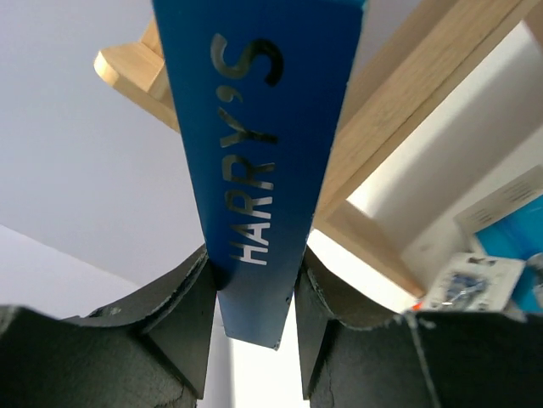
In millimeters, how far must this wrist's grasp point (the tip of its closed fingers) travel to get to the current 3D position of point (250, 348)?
639

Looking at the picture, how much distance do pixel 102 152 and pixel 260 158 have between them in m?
0.632

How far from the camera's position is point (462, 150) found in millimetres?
540

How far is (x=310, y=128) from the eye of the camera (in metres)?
0.068

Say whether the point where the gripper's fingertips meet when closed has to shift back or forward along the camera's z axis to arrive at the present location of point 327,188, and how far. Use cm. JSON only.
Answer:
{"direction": "forward", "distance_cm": 23.6}

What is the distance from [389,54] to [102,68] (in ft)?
1.173

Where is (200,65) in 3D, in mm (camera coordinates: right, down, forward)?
(-13, -26, 61)

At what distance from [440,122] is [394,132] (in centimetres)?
34.7

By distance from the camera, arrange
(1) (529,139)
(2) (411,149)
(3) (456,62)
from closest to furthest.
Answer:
(3) (456,62), (1) (529,139), (2) (411,149)

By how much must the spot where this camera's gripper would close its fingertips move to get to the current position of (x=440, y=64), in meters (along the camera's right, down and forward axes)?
(0.181, -0.164, 0.189)

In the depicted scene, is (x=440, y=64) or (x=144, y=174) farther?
(x=144, y=174)

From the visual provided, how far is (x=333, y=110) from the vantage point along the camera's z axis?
0.208 feet

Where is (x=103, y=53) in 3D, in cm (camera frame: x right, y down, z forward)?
(-14.9, -13.7, 29.5)

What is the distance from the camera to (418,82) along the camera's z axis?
1.161ft

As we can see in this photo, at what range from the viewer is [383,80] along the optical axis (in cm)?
42.2

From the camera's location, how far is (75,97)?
56.7 centimetres

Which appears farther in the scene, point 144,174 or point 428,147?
point 144,174

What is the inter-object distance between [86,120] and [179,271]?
1.951 ft

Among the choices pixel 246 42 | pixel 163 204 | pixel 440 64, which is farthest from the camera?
pixel 163 204

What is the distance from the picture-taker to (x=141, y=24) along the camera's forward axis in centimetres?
52.2

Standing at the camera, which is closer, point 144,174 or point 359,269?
point 359,269

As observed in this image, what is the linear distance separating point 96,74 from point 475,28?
547 millimetres

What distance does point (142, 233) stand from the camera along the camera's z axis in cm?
71.5

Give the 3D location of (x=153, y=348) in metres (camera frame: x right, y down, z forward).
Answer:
(-0.021, 0.026, 0.061)

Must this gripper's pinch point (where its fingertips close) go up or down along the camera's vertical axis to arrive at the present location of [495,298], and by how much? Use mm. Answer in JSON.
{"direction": "down", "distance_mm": 75}

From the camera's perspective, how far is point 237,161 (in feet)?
0.258

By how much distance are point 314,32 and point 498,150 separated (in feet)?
1.800
